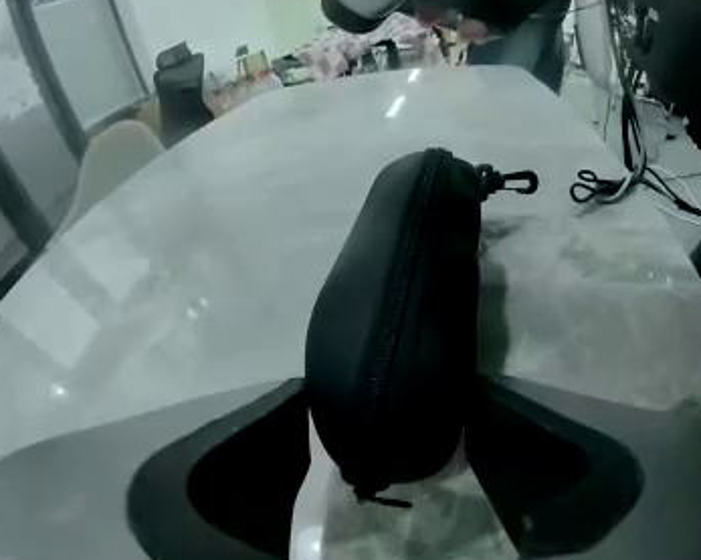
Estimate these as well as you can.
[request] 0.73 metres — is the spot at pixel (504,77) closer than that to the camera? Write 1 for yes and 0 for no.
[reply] 1
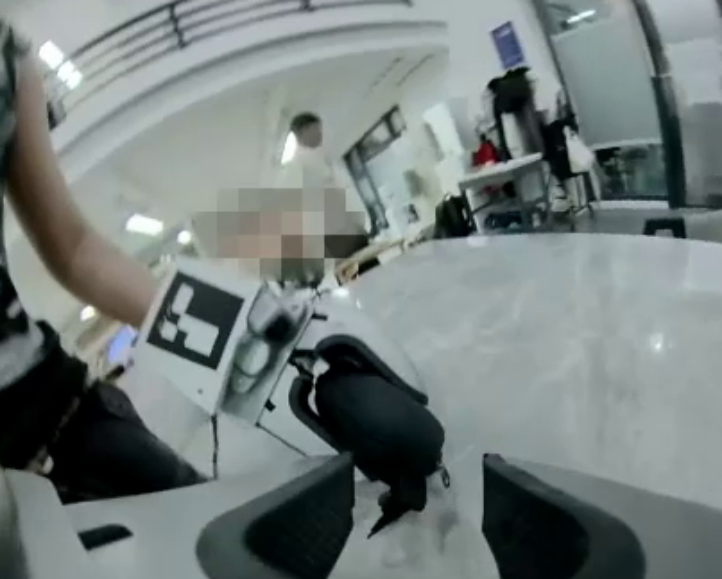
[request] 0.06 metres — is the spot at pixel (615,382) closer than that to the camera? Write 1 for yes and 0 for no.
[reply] 0
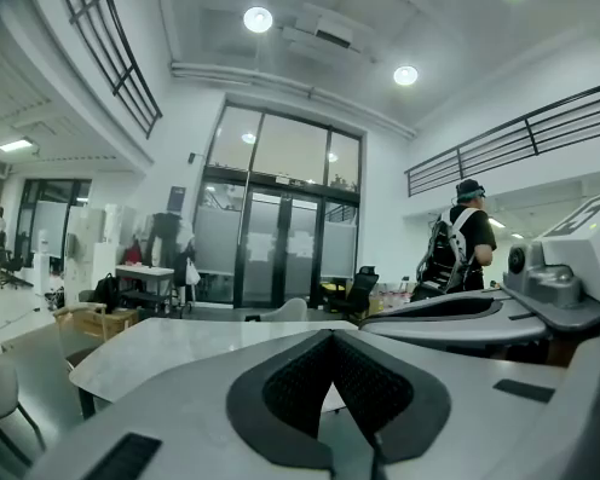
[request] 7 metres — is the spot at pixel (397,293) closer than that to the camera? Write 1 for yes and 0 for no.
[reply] 1
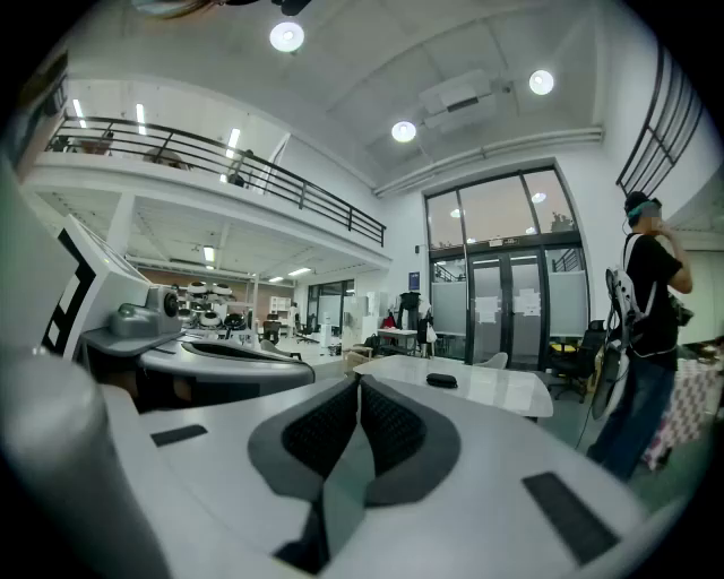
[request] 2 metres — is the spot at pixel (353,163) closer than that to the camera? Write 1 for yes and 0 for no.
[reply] 0
